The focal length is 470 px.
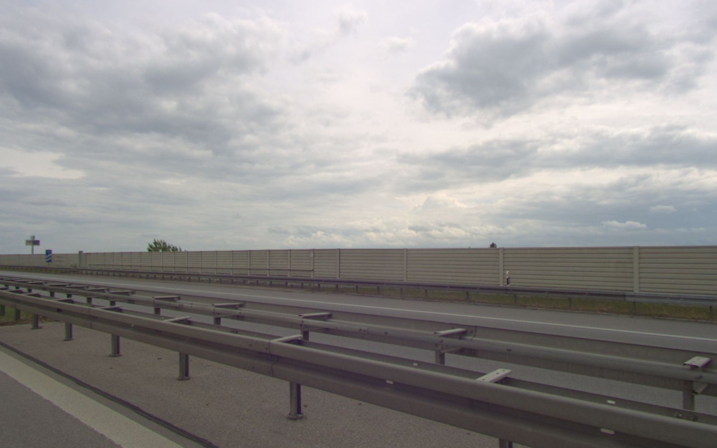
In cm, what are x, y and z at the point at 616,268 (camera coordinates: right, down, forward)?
(930, 157, 1713)

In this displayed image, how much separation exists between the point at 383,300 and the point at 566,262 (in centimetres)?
753

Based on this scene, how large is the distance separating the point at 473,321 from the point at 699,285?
28.5 feet

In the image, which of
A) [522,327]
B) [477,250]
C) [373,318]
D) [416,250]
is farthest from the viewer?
[416,250]

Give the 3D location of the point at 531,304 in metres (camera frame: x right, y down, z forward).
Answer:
(6.50, 2.96, 17.78)

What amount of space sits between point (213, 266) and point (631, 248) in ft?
85.2

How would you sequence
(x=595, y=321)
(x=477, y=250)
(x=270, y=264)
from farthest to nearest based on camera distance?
(x=270, y=264), (x=477, y=250), (x=595, y=321)

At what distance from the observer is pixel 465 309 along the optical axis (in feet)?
53.7

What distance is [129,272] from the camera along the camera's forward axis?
42.5 meters

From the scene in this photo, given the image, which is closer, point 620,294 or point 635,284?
point 620,294

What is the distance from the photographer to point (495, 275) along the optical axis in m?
20.1

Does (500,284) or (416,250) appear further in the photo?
(416,250)

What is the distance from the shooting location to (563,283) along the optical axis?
18.3 m

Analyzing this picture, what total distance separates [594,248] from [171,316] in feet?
48.3

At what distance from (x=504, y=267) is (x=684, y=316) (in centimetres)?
677

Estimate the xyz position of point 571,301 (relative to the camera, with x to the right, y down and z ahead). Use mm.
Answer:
(7981, 2810, 17712)

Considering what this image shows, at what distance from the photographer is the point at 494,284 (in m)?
20.1

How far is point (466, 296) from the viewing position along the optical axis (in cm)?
2019

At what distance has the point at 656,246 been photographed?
1636cm

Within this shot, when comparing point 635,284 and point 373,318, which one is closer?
point 373,318

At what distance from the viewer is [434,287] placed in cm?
1991

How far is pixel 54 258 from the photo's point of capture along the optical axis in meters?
58.3

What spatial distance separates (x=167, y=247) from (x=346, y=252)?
99.1ft
